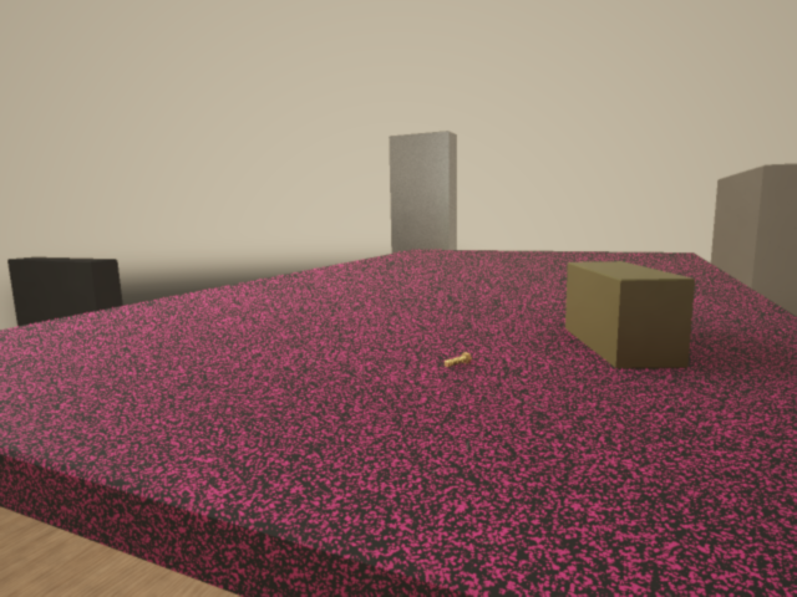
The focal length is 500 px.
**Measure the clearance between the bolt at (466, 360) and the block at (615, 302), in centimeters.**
8.4 cm.

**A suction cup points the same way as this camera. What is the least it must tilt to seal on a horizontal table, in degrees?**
80 deg.

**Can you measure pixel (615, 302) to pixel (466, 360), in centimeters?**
9.6 cm.

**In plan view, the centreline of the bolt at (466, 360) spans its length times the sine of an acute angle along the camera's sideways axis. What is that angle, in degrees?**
50 deg.

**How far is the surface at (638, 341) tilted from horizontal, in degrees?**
90 deg.

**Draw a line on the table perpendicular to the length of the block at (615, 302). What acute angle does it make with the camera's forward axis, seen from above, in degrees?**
88 deg.

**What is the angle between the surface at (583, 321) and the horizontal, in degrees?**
90 deg.

